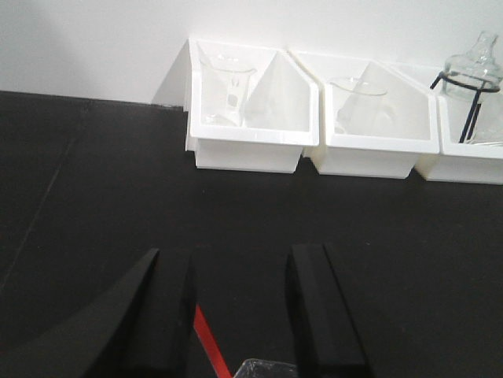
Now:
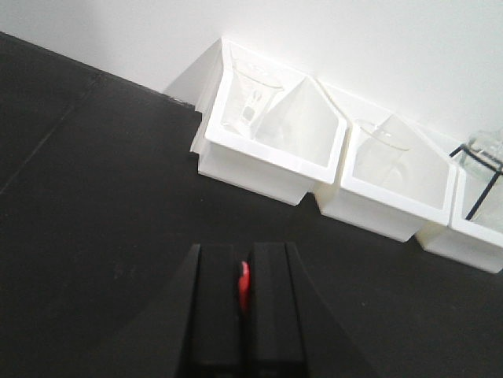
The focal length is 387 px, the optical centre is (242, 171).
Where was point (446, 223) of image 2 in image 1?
[438, 151]
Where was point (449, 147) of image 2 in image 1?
[432, 78]
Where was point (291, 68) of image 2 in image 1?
[262, 46]
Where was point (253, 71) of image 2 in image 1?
[226, 59]
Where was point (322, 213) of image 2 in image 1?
[320, 172]
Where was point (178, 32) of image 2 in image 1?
[148, 44]
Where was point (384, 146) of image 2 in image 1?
[362, 95]
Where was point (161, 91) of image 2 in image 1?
[149, 102]
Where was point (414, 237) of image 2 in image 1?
[414, 171]
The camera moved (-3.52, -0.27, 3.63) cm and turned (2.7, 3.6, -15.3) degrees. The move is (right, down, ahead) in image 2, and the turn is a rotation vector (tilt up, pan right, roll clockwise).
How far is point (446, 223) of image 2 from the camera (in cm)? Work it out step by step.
Same point in image 1: (438, 151)
Lens distortion: small
With the camera's turn undone = (438, 151) rotated by (-2.7, -3.6, 15.3) degrees = (405, 217)
Parallax in x = 405 - 446 = -41 px
Pixels from centre = 405 - 242 = 163 px
Depth = (focal length * move right - pixels from centre * move ahead) / parallax = (387 * (-3.52) - 163 * 3.63) / (-41) = (-1362.24 - 591.69) / (-41) = -1953.93 / (-41) = 47.7 cm
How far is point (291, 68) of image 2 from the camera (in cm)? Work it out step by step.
Same point in image 1: (262, 46)
Lens distortion: small
With the camera's turn undone = (262, 46) rotated by (-2.7, -3.6, 15.3) degrees = (267, 72)
Parallax in x = 267 - 291 = -24 px
Pixels from centre = 267 - 242 = 25 px
Depth = (focal length * move right - pixels from centre * move ahead) / parallax = (387 * (-3.52) - 25 * 3.63) / (-24) = (-1362.24 - 90.75) / (-24) = -1452.99 / (-24) = 60.5 cm
